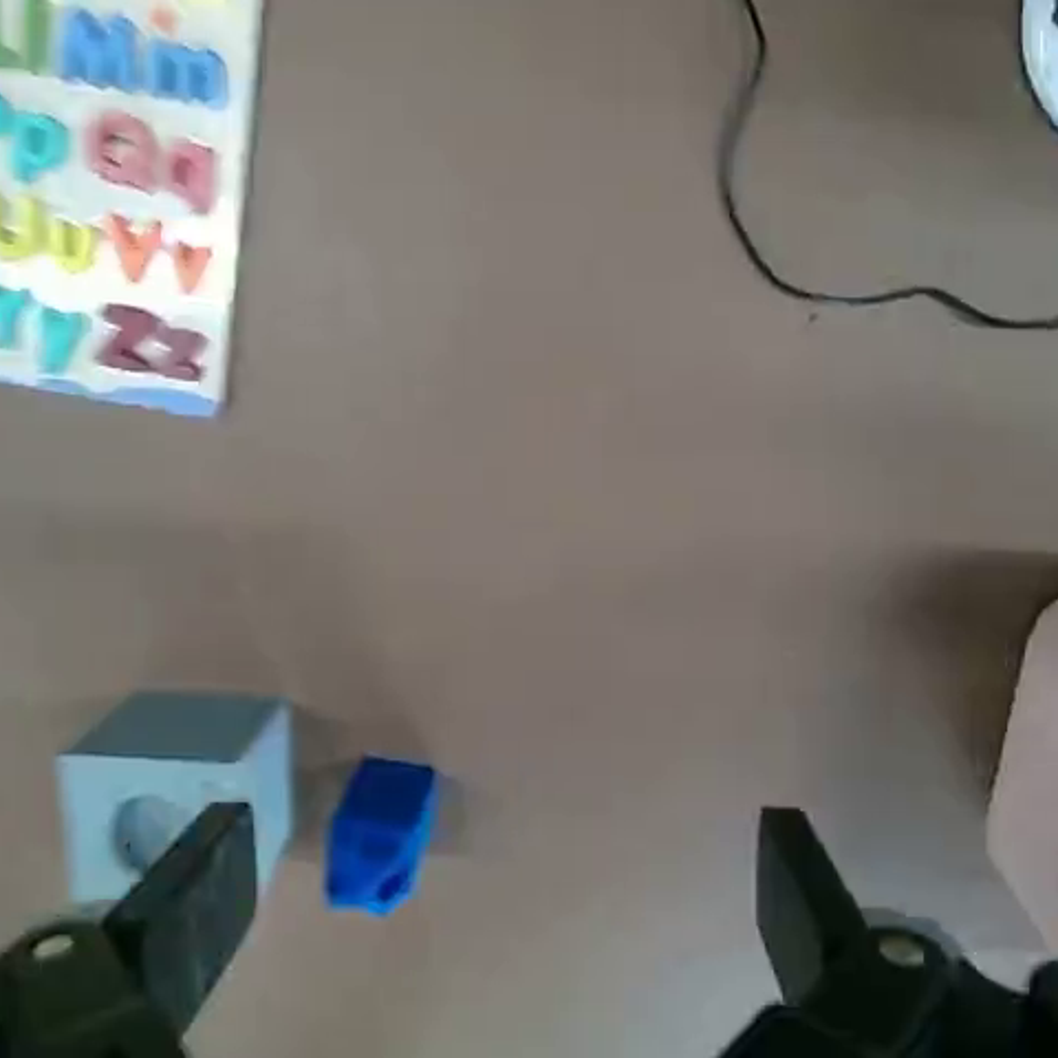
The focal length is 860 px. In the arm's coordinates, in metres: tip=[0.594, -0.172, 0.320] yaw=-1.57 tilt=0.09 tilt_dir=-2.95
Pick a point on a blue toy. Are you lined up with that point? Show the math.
Blue toy: at (378, 832)
Going straight down, the gripper lands at: (542, 509)
Error right in the image ≈ -0.085 m
Error up in the image ≈ -0.158 m
Image right, in the arm's axes = (cos(yaw), sin(yaw)) = (cos(-1.57), sin(-1.57)) = (0.001, -1.000)
Image up, in the arm's axes = (-sin(yaw), cos(yaw)) = (1.000, 0.001)
Move = error right · image right + error up · image up = -0.085 · (0.001, -1.000) + (-0.158) · (1.000, 0.001) = (-0.158, 0.085) m
New position = tip + move = (0.594, -0.172) + (-0.158, 0.085) = (0.436, -0.087) m
Length of the move = √((-0.158)² + 0.085²) = 0.179 m
Lined up (within 0.02 m)? 0.179 ≥ 0.02, so no
